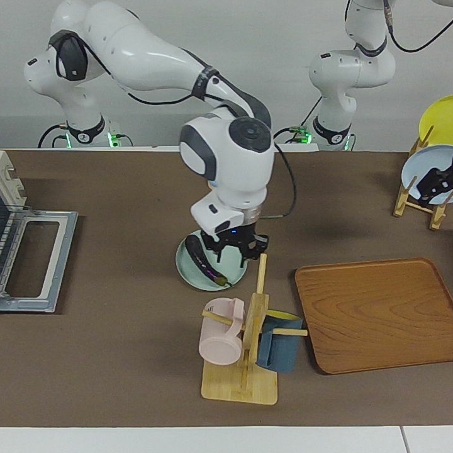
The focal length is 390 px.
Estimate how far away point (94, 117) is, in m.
1.238
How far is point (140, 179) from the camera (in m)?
1.174
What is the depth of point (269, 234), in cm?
106.4
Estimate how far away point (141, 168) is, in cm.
120.4
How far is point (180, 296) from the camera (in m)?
0.952
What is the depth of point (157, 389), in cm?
82.5
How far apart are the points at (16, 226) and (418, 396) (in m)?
1.037
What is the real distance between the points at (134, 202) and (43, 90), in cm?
40.1
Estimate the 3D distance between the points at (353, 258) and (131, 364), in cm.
61.5
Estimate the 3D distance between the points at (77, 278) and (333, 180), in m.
0.787
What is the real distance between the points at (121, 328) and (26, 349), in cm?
21.3
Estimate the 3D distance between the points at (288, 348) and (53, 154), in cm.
94.4
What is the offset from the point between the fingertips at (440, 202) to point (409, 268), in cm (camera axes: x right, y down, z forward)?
2.9, 16.0, 18.3
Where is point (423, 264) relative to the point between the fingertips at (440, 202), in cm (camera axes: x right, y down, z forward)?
7.1, 14.9, 19.4
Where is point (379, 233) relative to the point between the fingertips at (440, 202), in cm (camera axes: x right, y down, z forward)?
-1.8, 7.0, 25.0
